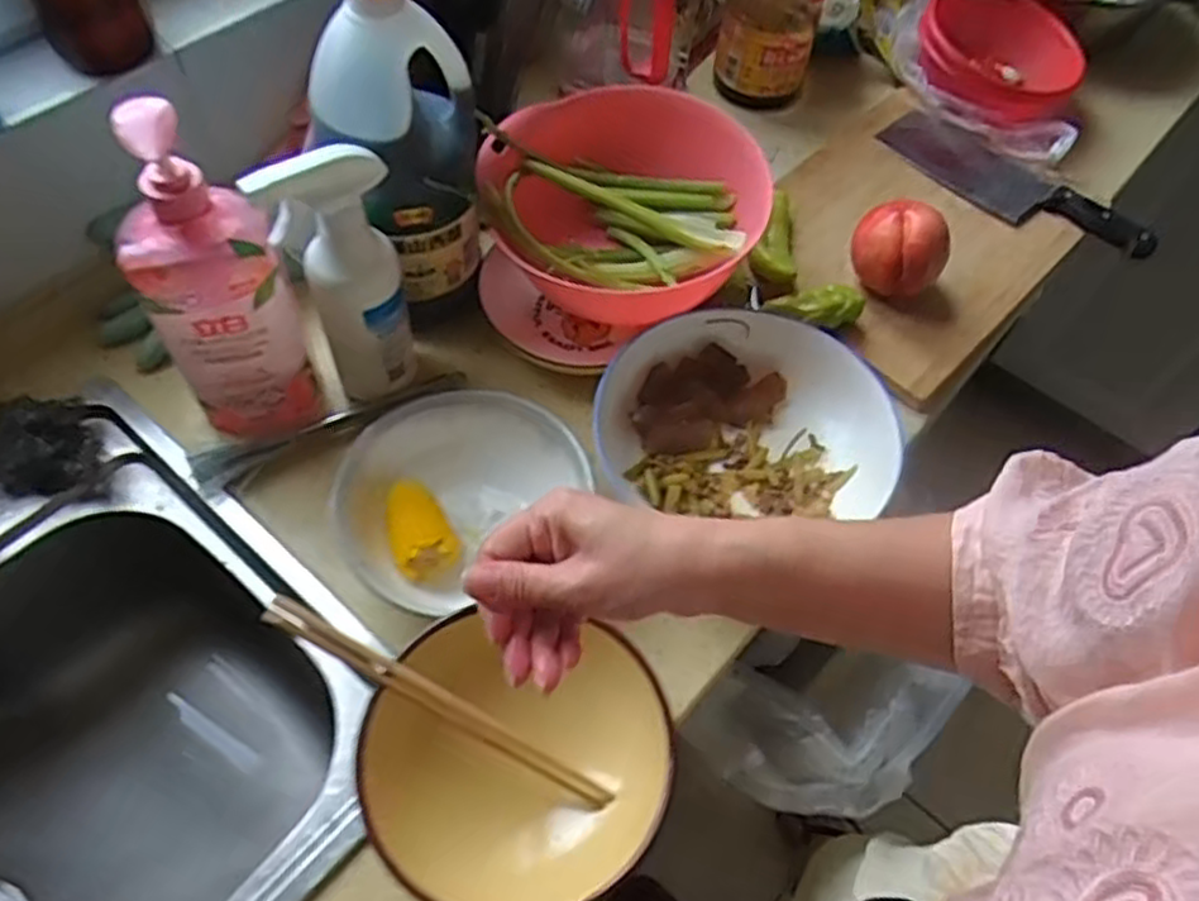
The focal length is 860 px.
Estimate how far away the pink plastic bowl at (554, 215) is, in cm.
69.1
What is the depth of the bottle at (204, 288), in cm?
58.6
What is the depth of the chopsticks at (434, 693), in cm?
51.6
